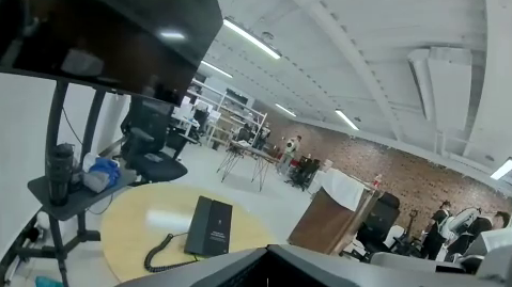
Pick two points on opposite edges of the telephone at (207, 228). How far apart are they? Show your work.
Real size ≈ 11.1 cm
Endpoints: (190, 224), (230, 234)
Size in the image = √((230 - 190)² + (234 - 224)²) = 41 px
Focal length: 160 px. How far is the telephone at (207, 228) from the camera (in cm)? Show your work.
Distance from the camera = focal length · real size / size in the image = 160 · 11.1 / 41 = 43.3 cm
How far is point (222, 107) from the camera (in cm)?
435.8
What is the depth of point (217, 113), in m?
4.247
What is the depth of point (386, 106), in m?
2.584
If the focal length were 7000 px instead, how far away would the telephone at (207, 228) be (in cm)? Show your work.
Distance from the camera = focal length · real size / size in the image = 7000 · 11.1 / 41 = 1895.1 cm
